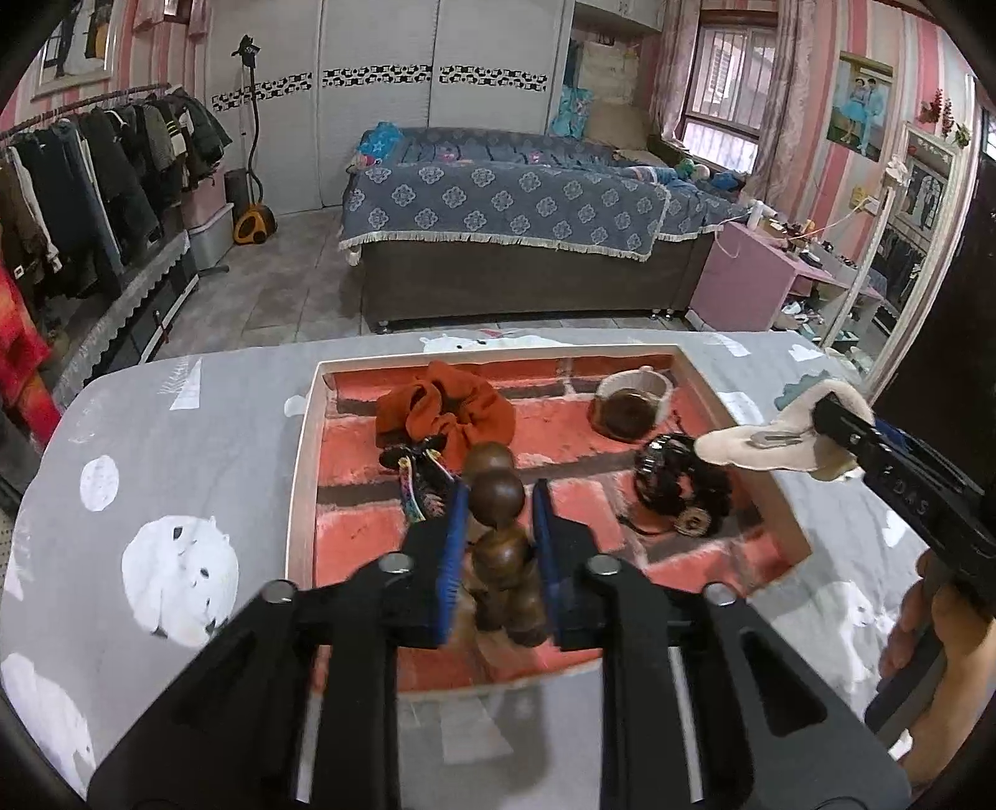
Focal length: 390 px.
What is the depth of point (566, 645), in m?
0.061
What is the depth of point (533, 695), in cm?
16.0
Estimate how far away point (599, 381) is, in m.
0.347
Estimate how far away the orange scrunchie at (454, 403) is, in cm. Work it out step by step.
True size ≈ 9.0 cm
Opposite edges: (384, 395), (512, 437)
Size in pixels = √((512 - 384)² + (437 - 395)²) = 135 px
Distance from the camera = focal length · true size / size in pixels = 390 · 9.0 / 135 = 26.0 cm
